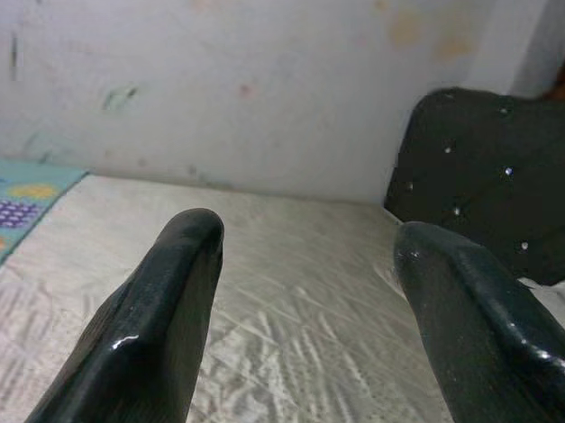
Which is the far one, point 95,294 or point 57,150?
point 57,150

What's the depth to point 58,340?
approx. 58.4cm

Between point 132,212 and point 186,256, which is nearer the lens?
point 186,256

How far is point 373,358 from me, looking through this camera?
approx. 69.3cm

